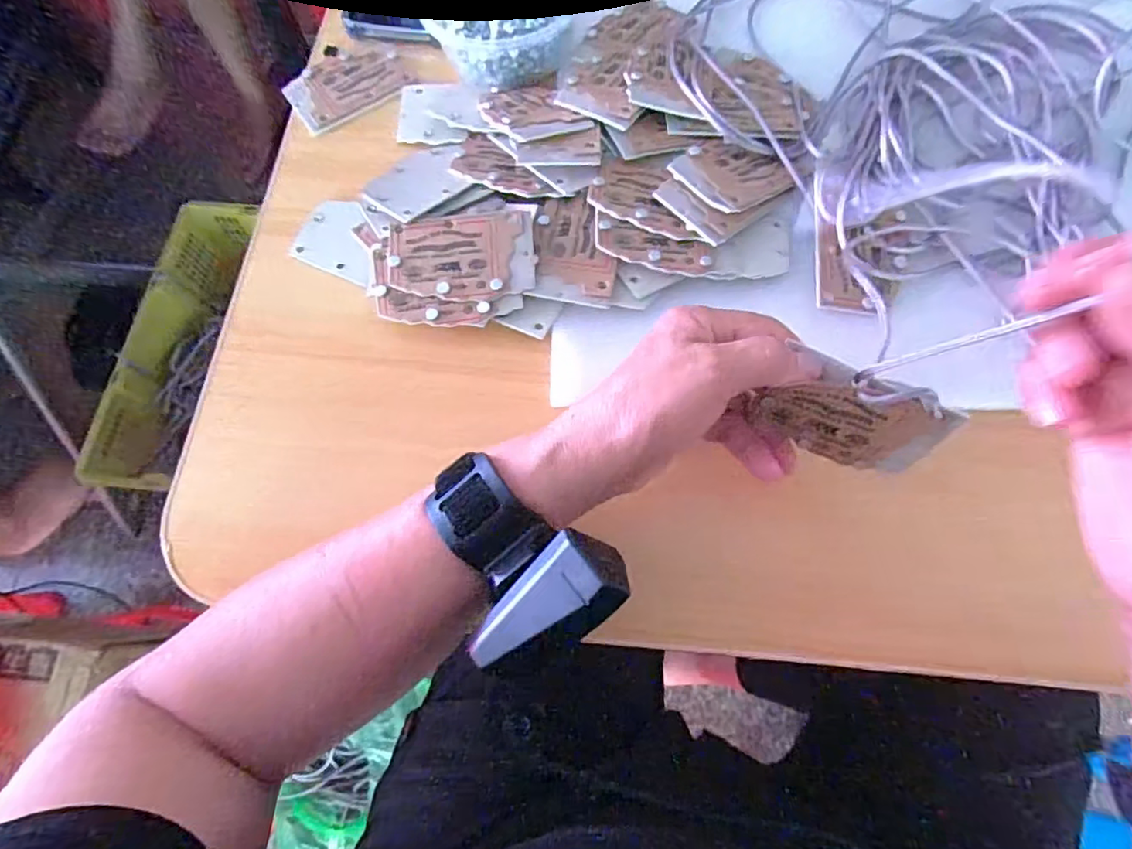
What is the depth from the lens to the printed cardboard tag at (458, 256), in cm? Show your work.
Opposite edges: (384, 275), (533, 262)
Real size across the view ≈ 8.7 cm
Size in the image = sqrt((533 - 384)^2 + (275 - 262)^2) = 150 px
Focal length ≈ 590 px
Depth = focal length * real size / size in the image = 590 * 8.7 / 150 = 34.2 cm
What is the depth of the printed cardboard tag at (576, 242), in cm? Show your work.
Opposite edges: (581, 195), (581, 296)
Real size across the view ≈ 6.0 cm
Size in the image = 296 - 195 = 101 px
Depth = focal length * real size / size in the image = 590 * 6.0 / 101 = 35.0 cm
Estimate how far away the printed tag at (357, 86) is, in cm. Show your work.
Opposite edges: (293, 112), (399, 54)
Real size across the view ≈ 8.7 cm
Size in the image = sqrt((399 - 293)^2 + (112 - 54)^2) = 121 px
Depth = focal length * real size / size in the image = 590 * 8.7 / 121 = 42.4 cm
